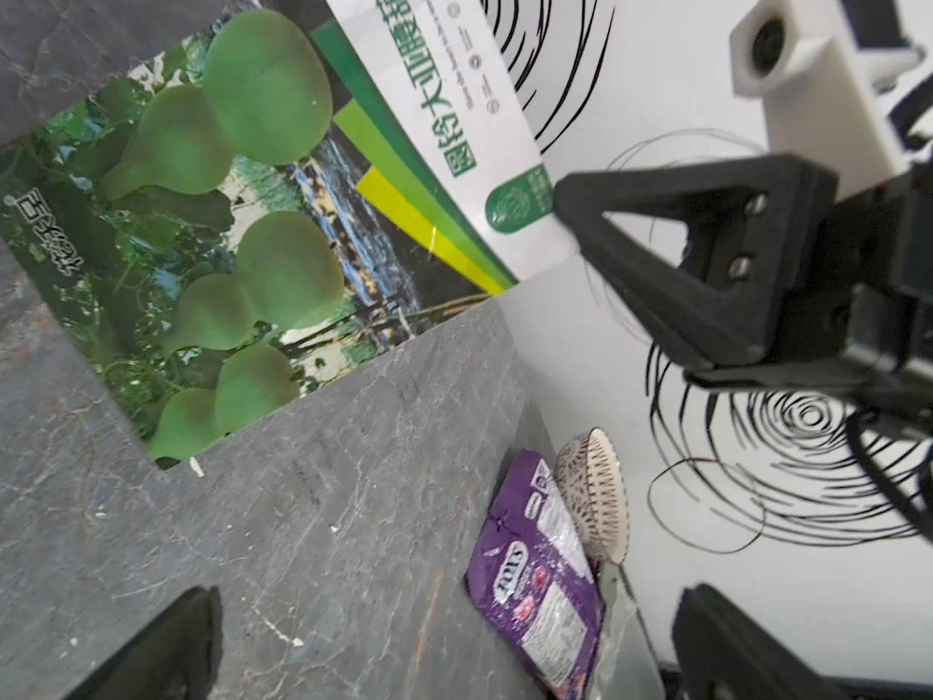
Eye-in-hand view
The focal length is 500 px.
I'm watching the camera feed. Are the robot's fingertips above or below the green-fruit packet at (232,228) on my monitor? The robot's fingertips appear below the green-fruit packet at (232,228) in the picture.
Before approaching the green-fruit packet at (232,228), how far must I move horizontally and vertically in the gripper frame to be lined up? Shift 70 millimeters left and 39 millimeters up.
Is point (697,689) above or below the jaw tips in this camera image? Point (697,689) appears below the jaw tips in the camera image.
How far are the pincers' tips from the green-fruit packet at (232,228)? It measures 124 millimeters.
